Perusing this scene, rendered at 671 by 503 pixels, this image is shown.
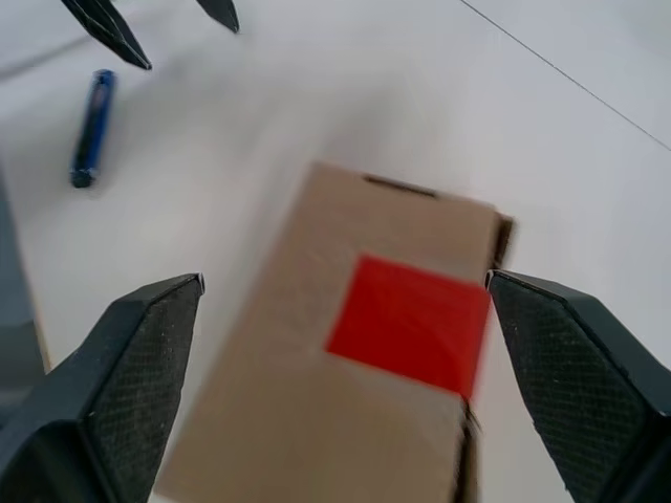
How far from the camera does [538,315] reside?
80 millimetres

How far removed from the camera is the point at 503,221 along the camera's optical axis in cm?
18.1

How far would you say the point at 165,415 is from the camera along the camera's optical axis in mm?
77

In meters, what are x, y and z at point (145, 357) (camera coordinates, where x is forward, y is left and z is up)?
(0.069, 0.031, -0.018)

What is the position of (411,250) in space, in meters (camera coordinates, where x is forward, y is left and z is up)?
(0.175, -0.034, 0.000)

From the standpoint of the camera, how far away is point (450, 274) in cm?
16.6

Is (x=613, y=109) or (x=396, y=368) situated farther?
(x=613, y=109)

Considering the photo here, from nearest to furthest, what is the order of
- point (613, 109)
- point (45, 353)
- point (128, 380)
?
point (128, 380)
point (45, 353)
point (613, 109)

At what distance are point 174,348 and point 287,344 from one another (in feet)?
0.255

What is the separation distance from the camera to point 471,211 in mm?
185

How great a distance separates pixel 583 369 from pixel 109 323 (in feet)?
0.254

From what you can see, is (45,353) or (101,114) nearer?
(45,353)

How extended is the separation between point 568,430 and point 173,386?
0.240 ft

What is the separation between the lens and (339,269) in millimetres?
175

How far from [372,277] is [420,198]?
4.8cm

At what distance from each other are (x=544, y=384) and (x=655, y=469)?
0.069 feet

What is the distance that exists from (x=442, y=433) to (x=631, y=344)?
82 mm

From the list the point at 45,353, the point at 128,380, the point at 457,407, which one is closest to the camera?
the point at 128,380

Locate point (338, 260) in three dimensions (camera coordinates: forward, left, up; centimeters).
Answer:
(17.7, -0.3, -0.4)

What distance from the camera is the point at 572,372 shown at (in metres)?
0.069

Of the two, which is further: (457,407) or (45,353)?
(45,353)

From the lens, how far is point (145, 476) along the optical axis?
0.068 m

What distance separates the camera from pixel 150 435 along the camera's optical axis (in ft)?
0.230
